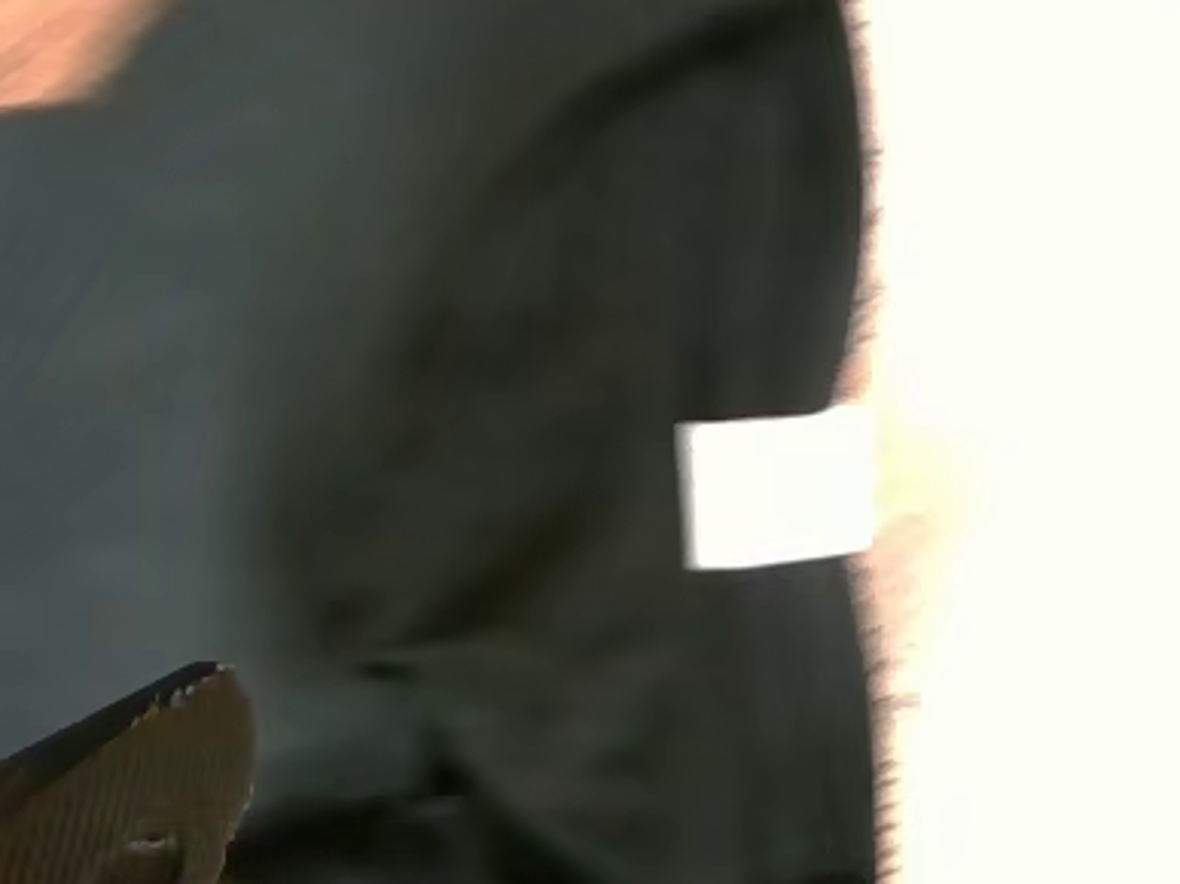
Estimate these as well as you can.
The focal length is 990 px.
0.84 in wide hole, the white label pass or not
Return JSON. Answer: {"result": false}
